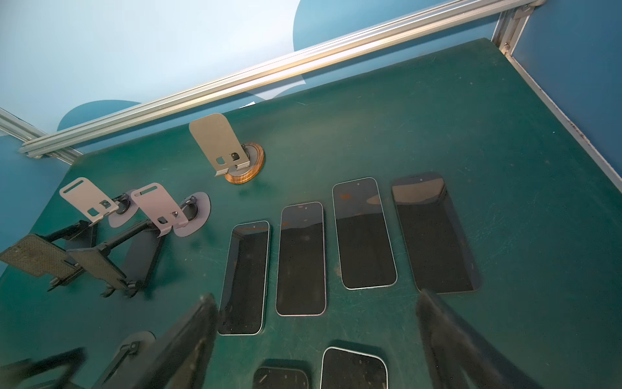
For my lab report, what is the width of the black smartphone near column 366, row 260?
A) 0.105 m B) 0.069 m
B)
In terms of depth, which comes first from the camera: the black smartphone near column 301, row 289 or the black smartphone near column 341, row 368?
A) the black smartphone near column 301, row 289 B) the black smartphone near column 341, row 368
B)
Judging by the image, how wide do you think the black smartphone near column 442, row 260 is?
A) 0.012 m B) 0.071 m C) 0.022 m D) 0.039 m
B)
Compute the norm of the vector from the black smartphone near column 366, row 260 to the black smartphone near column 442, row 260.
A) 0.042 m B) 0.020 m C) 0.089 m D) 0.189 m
C)
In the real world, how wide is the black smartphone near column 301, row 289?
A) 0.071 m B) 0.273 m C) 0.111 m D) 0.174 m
A)
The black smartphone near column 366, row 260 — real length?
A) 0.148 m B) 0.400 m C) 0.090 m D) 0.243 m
A)
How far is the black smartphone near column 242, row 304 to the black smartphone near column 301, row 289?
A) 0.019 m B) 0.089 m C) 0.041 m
B)
